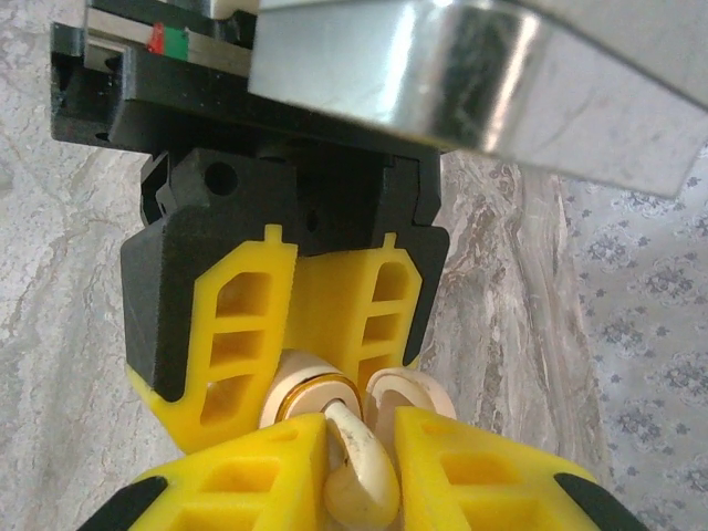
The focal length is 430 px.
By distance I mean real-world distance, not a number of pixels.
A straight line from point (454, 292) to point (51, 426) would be 14 inches long.
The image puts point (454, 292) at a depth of 17 inches.
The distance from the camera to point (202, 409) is 3 inches.
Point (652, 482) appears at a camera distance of 20 inches.
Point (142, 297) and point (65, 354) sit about 8 inches from each other.
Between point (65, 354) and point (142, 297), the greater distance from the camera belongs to point (65, 354).
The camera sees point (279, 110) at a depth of 3 inches.
